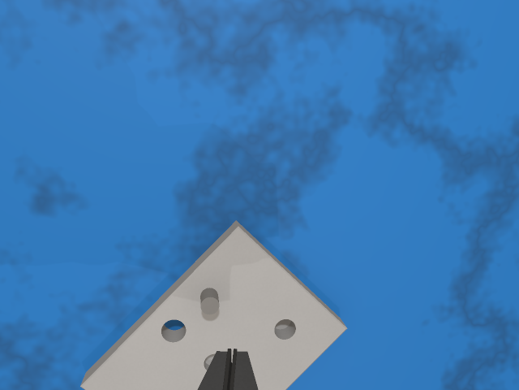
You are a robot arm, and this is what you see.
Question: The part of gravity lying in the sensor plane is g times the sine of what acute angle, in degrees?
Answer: about 13 deg

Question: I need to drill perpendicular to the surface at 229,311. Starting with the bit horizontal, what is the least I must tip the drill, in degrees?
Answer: about 90 deg

